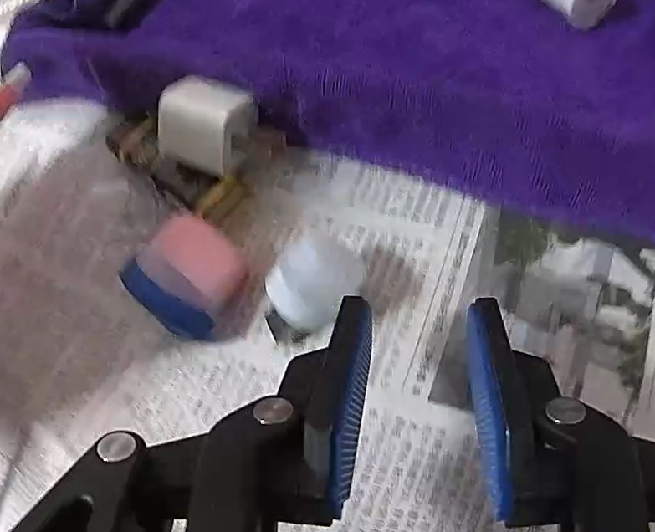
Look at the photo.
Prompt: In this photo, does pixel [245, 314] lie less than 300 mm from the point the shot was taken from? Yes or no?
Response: Yes.

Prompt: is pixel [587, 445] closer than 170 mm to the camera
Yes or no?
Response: Yes.

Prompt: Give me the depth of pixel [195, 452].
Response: 84 mm.

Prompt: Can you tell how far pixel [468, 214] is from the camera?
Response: 164 mm.

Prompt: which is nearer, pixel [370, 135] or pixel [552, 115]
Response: Pixel [552, 115].

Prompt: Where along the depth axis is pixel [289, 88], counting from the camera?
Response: 167 mm.

